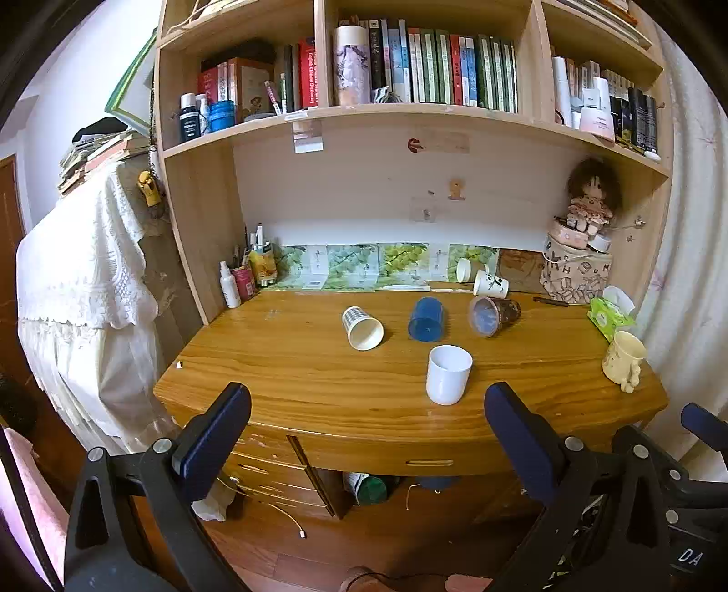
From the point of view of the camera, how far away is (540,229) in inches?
27.42

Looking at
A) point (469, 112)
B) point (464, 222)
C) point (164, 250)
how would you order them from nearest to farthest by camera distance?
point (469, 112), point (164, 250), point (464, 222)

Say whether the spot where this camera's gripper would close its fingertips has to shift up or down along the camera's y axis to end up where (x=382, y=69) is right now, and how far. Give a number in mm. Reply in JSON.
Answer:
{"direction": "up", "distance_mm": 516}

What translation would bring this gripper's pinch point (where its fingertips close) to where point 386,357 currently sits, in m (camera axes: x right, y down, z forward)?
(0.043, 0.069, 0.412)

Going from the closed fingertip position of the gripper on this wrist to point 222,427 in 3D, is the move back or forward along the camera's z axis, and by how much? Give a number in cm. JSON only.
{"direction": "back", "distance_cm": 4.8}

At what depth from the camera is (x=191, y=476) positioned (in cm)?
6.1

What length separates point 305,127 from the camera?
0.641 m

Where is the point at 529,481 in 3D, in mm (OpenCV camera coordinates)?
(53, 57, 65)

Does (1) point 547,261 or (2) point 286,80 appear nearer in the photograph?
(2) point 286,80

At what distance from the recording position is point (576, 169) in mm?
569

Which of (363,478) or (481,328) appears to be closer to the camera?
(481,328)

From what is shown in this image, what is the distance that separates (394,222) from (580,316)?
59.6 centimetres

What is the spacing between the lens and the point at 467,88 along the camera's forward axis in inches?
16.94

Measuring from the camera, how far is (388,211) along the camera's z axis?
0.748 m

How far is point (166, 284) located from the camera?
570mm

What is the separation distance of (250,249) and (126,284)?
0.376 meters

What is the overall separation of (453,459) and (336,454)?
208 millimetres

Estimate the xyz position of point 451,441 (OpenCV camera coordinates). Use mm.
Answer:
(132, 206, 374)

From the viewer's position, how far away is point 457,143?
2.033 ft

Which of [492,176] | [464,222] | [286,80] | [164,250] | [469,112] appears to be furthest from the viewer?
[464,222]

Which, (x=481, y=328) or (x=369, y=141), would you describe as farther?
(x=369, y=141)

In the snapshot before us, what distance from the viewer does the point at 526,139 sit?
57.1cm

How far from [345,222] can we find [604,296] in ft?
2.531

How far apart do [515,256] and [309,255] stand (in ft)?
2.096

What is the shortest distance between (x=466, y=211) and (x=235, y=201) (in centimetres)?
68.0

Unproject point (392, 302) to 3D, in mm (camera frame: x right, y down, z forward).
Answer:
(71, -7, 717)

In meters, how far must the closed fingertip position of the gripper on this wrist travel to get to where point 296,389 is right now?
0.387
